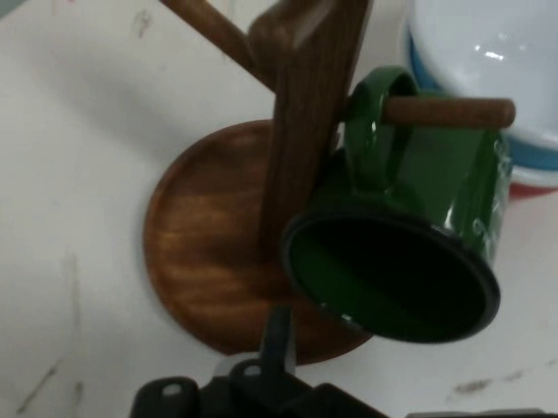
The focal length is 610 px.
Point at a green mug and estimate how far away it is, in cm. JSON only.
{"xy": [391, 246], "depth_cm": 27.4}
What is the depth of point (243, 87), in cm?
35.1
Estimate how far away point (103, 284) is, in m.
0.293
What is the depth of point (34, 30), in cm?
34.1
